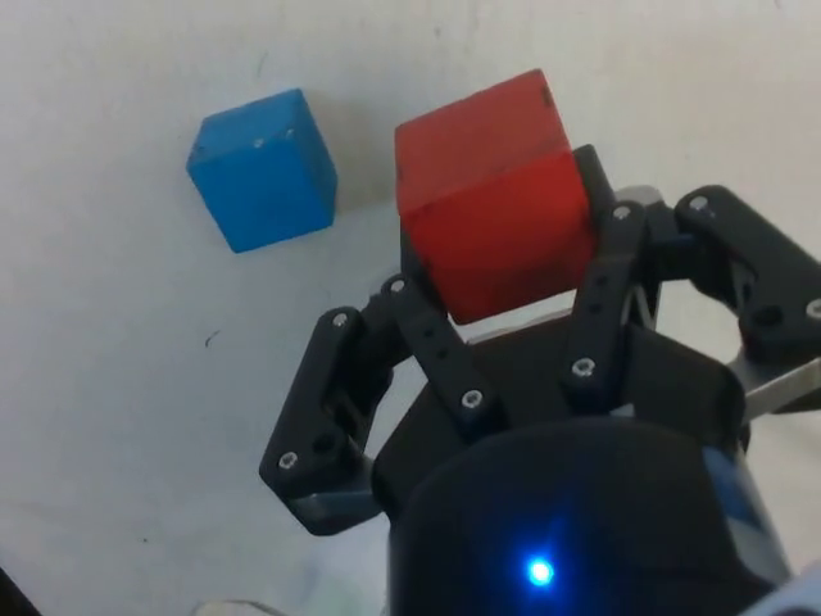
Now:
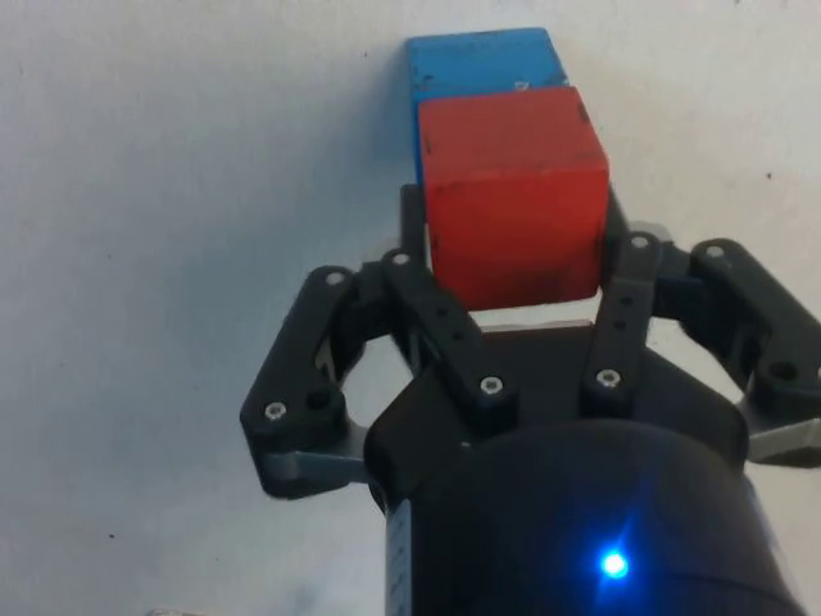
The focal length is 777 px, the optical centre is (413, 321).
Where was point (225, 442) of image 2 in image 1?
[200, 449]
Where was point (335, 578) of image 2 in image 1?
[335, 552]
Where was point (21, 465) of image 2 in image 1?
[58, 492]
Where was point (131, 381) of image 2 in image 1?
[111, 413]
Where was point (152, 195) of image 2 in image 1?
[72, 269]
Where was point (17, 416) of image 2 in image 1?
[41, 454]
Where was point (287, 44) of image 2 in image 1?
[122, 142]
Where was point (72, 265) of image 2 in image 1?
[37, 331]
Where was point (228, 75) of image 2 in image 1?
[90, 172]
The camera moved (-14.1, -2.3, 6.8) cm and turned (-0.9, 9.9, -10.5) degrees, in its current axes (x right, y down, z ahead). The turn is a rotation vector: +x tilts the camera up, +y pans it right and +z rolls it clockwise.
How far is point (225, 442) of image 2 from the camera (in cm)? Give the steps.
Match in image 1: (200, 449)
Lens distortion: small
Without the rotation = (200, 449) rotated by (0.9, -9.9, 10.5) degrees = (28, 388)
Disparity in x = 28 - 225 = -197 px
Pixels from centre = 28 - 413 = -385 px
Depth = (focal length * move right - pixels from centre * move ahead) / disparity = (777 * (-14.1) - (-385) * 6.8) / (-197) = (-10955.7 - (-2618)) / (-197) = -8337.7 / (-197) = 42.3 cm
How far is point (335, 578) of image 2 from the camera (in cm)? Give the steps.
Match in image 1: (335, 552)
Lens distortion: small
Without the rotation = (335, 552) rotated by (0.9, -9.9, 10.5) degrees = (155, 516)
Disparity in x = 155 - 335 = -180 px
Pixels from centre = 155 - 413 = -258 px
Depth = (focal length * move right - pixels from centre * move ahead) / disparity = (777 * (-14.1) - (-258) * 6.8) / (-180) = (-10955.7 - (-1754.4)) / (-180) = -9201.3 / (-180) = 51.1 cm
